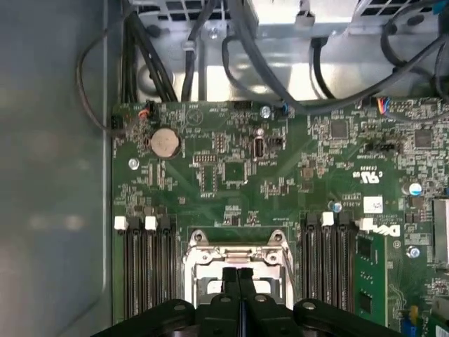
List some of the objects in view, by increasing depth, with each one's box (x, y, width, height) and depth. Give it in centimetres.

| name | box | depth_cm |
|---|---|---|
| silver screw | [302, 302, 14, 8] | 10.8 |
| black cable | [228, 0, 220, 115] | 12.8 |
| black memory slot | [347, 230, 9, 83] | 18.5 |
| black memory slot | [337, 226, 11, 84] | 18.7 |
| black memory slot | [330, 226, 9, 81] | 18.8 |
| silver screw | [407, 246, 13, 12] | 18.9 |
| black cable | [380, 0, 66, 91] | 18.9 |
| black memory slot | [321, 226, 12, 78] | 18.9 |
| green motherboard | [112, 99, 337, 237] | 19.3 |
| silver screw | [260, 106, 12, 13] | 19.6 |
| silver screw | [128, 158, 12, 13] | 19.9 |
| black cable | [311, 37, 25, 62] | 20.4 |
| black cable | [122, 0, 55, 102] | 20.7 |
| black cable | [181, 0, 37, 101] | 21.0 |
| black cable | [221, 36, 62, 71] | 21.0 |
| silver screw | [209, 28, 9, 11] | 21.1 |

